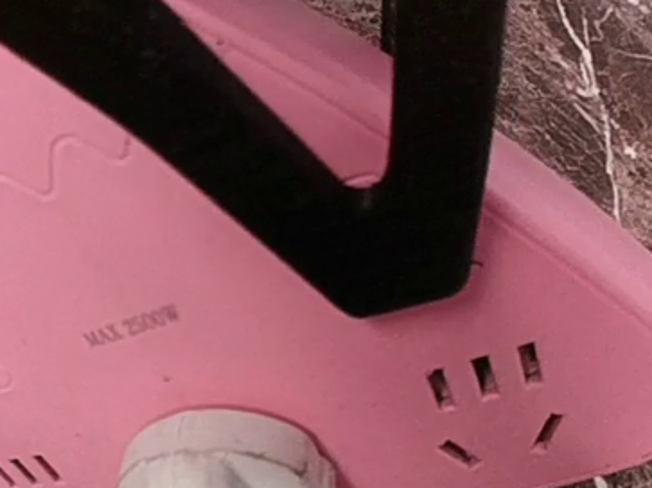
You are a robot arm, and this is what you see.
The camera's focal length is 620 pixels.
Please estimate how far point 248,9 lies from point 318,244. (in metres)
Around 0.026 m
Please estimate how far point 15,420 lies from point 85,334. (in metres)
Around 0.027 m
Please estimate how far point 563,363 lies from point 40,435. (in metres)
Around 0.083 m
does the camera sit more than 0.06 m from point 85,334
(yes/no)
Yes
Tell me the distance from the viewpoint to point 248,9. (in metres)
Around 0.061 m
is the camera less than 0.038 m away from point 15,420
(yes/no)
No
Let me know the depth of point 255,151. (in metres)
Around 0.058 m
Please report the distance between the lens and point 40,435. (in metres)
Around 0.092 m
